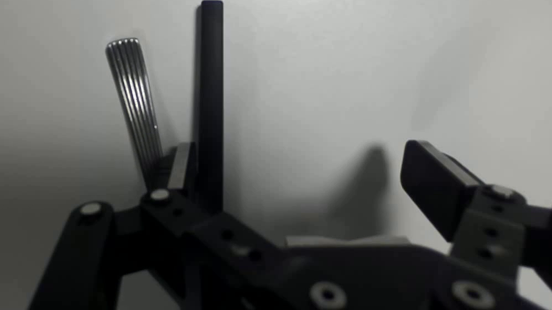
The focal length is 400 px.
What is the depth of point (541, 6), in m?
0.182
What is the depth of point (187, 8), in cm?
16.7
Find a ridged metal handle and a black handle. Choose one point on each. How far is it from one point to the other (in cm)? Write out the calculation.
Ridged metal handle: at (131, 83), depth ≈ 16.8 cm
Black handle: at (212, 94), depth ≈ 16.6 cm
Difference across the image ≈ 3.4 cm
Depth difference = 16.8 - 16.6 = 0.2 cm
Total distance = sqrt(difference across the image^2 + depth difference^2) = sqrt(3.4^2 + 0.2^2) = 3.4 cm
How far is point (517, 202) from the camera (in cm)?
11.4
